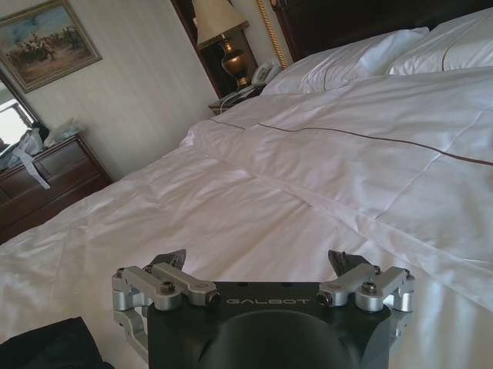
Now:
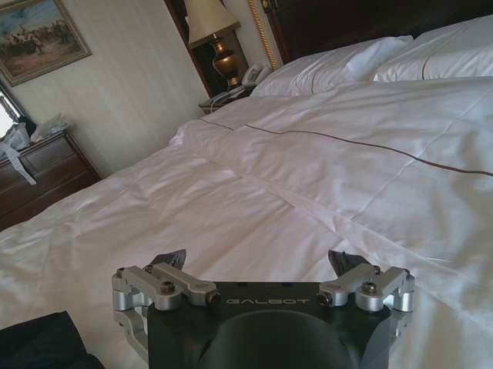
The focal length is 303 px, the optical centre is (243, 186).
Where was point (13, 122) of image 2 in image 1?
[27, 128]
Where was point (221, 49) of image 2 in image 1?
[230, 49]
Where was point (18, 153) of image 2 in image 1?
[32, 158]
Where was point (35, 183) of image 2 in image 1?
[48, 187]
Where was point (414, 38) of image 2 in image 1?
[431, 29]
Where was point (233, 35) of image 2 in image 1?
[242, 35]
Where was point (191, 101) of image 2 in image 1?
[200, 103]
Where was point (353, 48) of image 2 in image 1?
[366, 43]
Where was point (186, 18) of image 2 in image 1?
[193, 19]
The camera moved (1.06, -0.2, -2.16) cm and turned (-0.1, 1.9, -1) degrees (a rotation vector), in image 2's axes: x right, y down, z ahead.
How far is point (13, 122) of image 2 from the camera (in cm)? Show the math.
Match in image 1: (27, 128)
Lens distortion: small
Without the rotation = (27, 128) rotated by (0.1, -1.9, 1) degrees = (12, 122)
Parallax in x = 12 - 13 = -1 px, too small to triangulate
Estimated depth ≈ 286.3 cm
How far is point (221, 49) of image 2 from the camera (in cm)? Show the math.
Match in image 1: (230, 49)
Lens distortion: small
Without the rotation = (230, 49) rotated by (0.1, -1.9, 1) degrees = (222, 48)
Parallax in x = 222 - 221 = 1 px, too small to triangulate
Estimated depth ≈ 236.7 cm
